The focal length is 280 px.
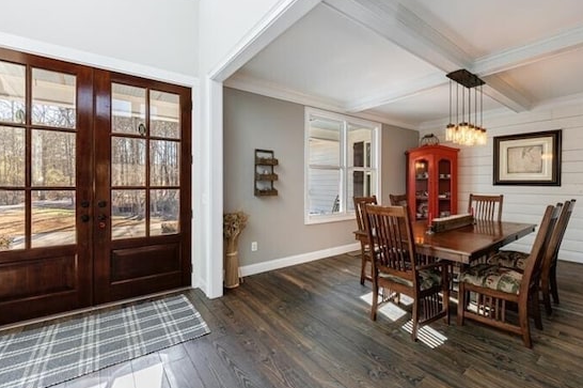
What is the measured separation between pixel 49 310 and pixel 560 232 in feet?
14.8

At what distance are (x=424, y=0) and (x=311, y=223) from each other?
302 centimetres

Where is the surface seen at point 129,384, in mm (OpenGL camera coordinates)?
(-968, -1140, -1740)

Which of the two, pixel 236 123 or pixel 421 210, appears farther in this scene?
pixel 421 210

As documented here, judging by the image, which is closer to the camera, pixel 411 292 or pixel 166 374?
pixel 166 374

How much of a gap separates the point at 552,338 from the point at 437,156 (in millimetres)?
3407

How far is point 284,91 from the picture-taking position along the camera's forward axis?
380cm

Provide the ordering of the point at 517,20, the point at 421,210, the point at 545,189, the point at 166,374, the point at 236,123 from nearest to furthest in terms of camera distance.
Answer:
1. the point at 166,374
2. the point at 517,20
3. the point at 236,123
4. the point at 545,189
5. the point at 421,210

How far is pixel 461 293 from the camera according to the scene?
232 centimetres

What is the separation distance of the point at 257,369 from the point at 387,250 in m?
1.30

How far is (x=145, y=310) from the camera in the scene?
8.75 ft

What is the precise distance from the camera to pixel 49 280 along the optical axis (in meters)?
2.52

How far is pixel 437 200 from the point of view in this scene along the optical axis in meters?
4.94

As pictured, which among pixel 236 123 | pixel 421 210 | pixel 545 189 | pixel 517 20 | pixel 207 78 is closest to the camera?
pixel 517 20

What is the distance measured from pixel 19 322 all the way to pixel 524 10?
4795 millimetres

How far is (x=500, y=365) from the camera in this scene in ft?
5.93

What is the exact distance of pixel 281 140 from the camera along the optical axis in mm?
3866

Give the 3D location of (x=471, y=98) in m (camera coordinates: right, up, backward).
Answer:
(2.76, 1.46, -4.06)

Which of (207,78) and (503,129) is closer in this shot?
(207,78)

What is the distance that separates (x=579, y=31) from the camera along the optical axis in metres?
2.18

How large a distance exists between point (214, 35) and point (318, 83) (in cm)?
148

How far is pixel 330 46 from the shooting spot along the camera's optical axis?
8.76 ft

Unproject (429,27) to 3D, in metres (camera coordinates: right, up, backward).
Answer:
(1.18, 1.42, -2.27)
